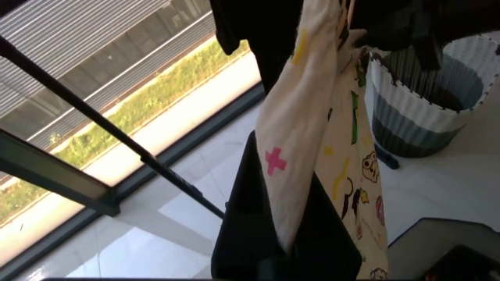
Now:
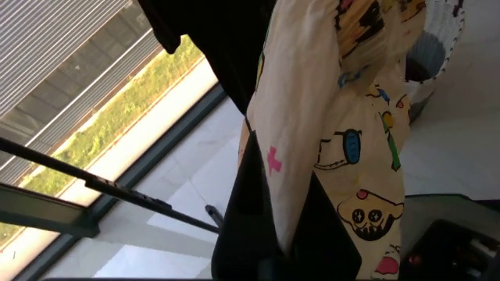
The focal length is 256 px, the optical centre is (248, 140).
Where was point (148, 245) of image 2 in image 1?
[165, 232]
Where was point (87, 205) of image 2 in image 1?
[111, 185]
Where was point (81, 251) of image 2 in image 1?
[100, 228]
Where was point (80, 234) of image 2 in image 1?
[103, 211]
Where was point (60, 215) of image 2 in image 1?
[87, 189]
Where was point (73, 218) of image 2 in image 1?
[98, 195]
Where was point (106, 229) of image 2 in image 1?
[126, 210]
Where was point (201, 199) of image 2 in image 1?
[220, 192]
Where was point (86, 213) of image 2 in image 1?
[110, 192]
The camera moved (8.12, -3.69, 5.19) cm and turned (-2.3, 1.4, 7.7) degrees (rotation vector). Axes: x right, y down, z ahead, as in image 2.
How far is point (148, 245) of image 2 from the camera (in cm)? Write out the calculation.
Match in image 1: (165, 232)
Lens distortion: small
Without the rotation = (165, 232) rotated by (2.3, -1.4, -7.7) degrees = (172, 232)
Shift in x = 172 - 148 = 24 px
Pixels from centre = 172 - 248 = -76 px
Depth = (focal length * move right - pixels from centre * move ahead) / shift = (256 * 8.12 - (-76) * 5.19) / 24 = (2078.72 - (-394.44)) / 24 = 2473.16 / 24 = 103.0 cm
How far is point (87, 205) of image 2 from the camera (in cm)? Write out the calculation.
Match in image 1: (111, 185)
Lens distortion: small
Without the rotation = (111, 185) rotated by (2.3, -1.4, -7.7) degrees = (111, 193)
Shift in x = 111 - 87 = 24 px
Pixels from centre = 111 - 248 = -137 px
Depth = (focal length * move right - pixels from centre * move ahead) / shift = (256 * 8.12 - (-137) * 5.19) / 24 = (2078.72 - (-711.03)) / 24 = 2789.75 / 24 = 116.2 cm
